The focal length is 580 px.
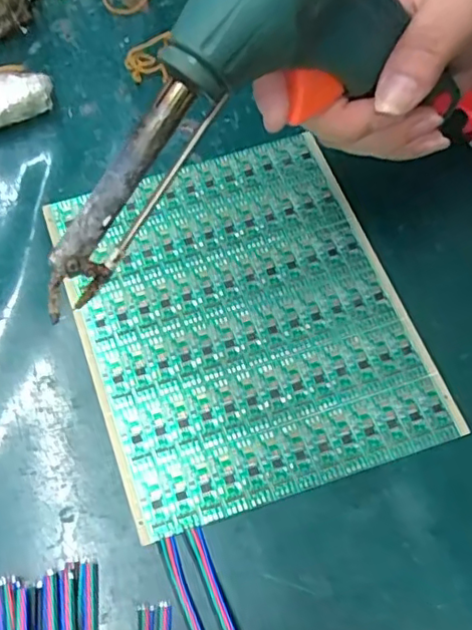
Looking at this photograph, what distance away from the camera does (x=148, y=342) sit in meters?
0.30

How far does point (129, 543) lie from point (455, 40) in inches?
9.75

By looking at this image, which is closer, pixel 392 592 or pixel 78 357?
pixel 392 592

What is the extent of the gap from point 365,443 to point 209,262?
0.12m

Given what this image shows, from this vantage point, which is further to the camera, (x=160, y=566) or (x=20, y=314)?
(x=20, y=314)

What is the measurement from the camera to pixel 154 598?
9.82 inches

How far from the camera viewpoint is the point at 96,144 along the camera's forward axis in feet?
1.15

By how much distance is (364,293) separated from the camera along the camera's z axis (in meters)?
0.32

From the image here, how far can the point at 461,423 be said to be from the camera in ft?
0.97

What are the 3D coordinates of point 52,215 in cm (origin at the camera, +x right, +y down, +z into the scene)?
(-10.6, -5.6, 32.7)

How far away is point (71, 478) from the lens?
268 millimetres

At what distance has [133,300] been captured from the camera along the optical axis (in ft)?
1.01

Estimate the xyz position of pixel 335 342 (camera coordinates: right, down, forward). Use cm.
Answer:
(5.0, 1.5, 30.8)

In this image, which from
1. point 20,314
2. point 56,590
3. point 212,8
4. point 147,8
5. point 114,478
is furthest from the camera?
point 147,8

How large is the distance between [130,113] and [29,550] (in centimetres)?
25.5

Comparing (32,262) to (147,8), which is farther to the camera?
(147,8)

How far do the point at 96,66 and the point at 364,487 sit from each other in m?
0.30

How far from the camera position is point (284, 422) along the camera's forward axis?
11.33 inches

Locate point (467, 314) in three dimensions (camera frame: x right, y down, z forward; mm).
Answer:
(119, 1, 320)

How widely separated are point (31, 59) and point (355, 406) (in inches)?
11.65

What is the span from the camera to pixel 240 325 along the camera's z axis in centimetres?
30.8

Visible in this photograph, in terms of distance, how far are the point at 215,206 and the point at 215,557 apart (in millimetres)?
189

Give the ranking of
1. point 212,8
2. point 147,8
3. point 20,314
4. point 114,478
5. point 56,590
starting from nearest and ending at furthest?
point 212,8, point 56,590, point 114,478, point 20,314, point 147,8
